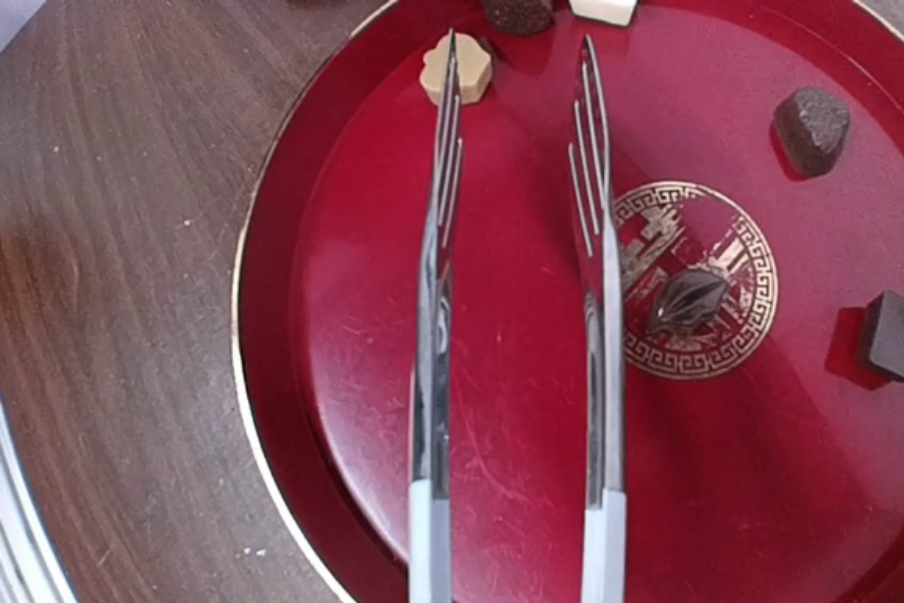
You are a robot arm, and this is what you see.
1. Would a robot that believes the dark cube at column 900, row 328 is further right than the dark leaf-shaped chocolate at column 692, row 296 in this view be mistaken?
no
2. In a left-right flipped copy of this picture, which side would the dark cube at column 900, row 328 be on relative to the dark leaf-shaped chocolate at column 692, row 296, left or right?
left
